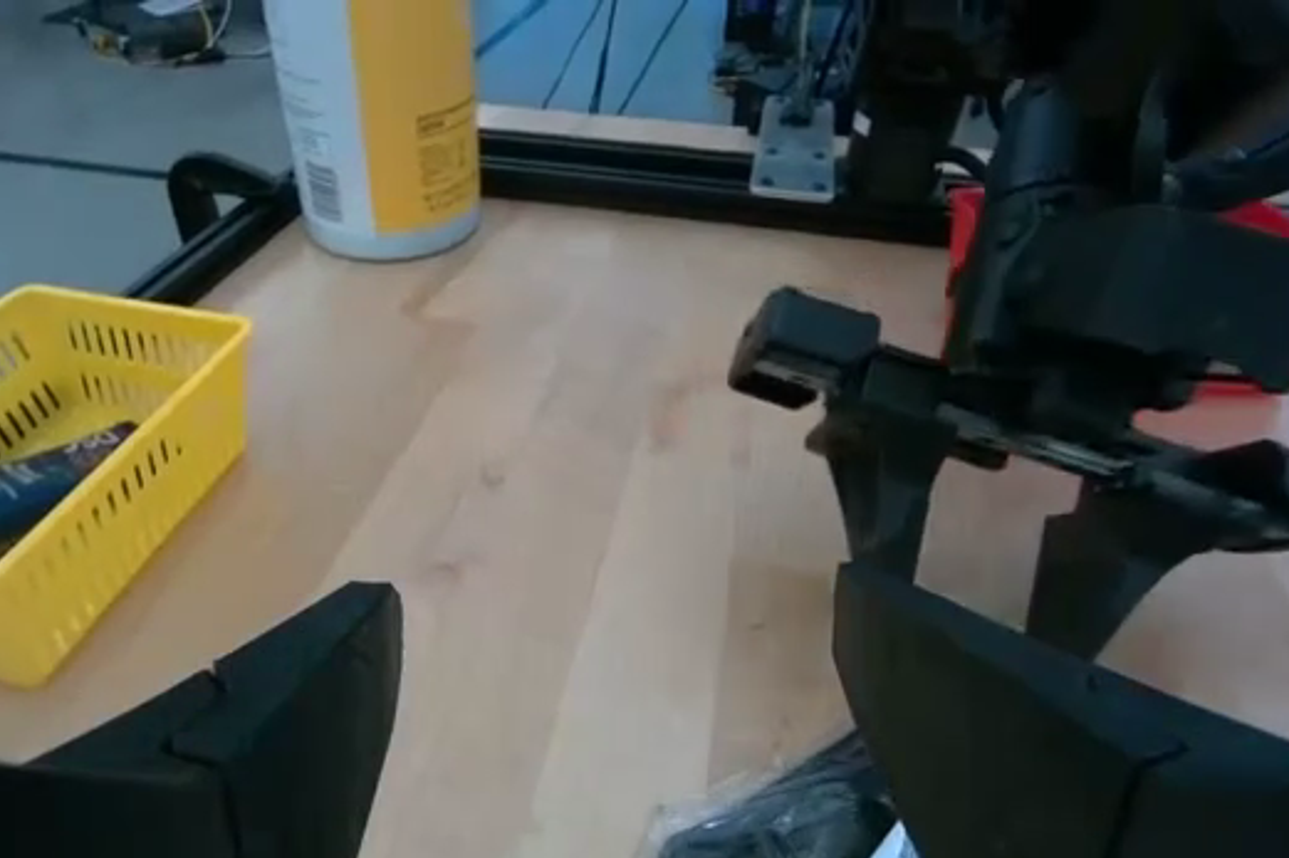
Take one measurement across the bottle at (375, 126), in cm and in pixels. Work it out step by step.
Real span ≈ 10.2 cm
Edges: (288, 133), (474, 120)
Span in the image = √((474 − 288)² + (133 − 120)²) = 186 px
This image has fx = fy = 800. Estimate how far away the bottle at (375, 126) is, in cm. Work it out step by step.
Distance from the camera = focal length × real span / span in the image = 800 × 10.2 / 186 = 43.9 cm
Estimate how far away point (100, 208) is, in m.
2.660
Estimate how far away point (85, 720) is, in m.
0.245
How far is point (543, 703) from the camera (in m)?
0.249
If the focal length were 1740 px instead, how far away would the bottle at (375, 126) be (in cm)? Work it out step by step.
Distance from the camera = focal length × real span / span in the image = 1740 × 10.2 / 186 = 95.4 cm
